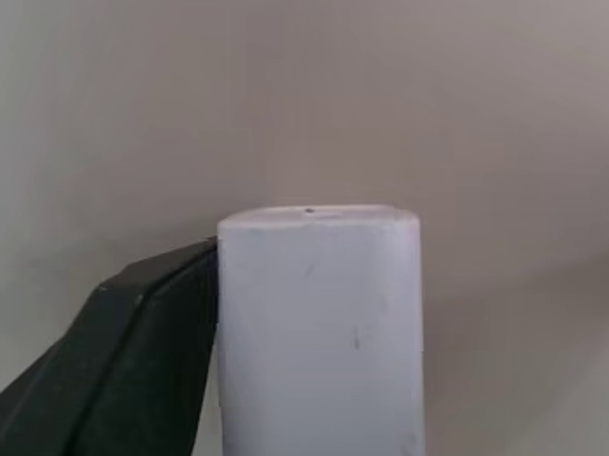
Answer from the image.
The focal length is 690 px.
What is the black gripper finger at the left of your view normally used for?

It is used for gripping objects so they can be picked up and moved.

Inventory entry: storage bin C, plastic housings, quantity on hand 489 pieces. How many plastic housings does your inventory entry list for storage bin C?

The entry lists 489 pieces.

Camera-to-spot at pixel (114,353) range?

It's roughly 0.069 metres from the lens.

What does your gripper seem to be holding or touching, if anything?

A white block-like object with rounded corners

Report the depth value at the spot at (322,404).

Somewhere near 0.080 metres.

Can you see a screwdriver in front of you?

No, there is no screwdriver in view.

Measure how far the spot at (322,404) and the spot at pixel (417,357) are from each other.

~0.012 metres

